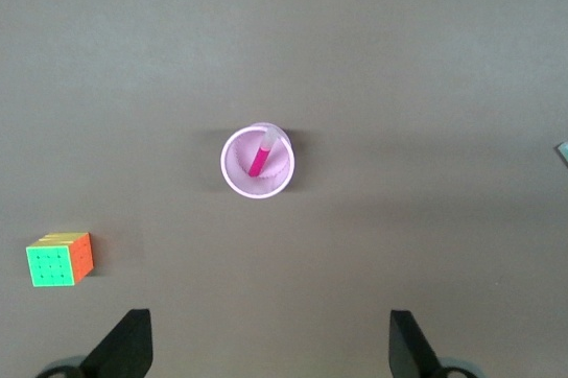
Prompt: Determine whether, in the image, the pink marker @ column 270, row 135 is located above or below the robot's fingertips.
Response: Above

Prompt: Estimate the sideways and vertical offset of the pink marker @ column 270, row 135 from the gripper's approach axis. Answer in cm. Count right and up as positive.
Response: (-2.0, 8.9)

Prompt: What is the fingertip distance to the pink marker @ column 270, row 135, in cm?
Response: 33.4

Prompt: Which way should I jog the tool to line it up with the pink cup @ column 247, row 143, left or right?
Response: left

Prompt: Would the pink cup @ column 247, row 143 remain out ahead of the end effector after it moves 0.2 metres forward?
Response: Yes

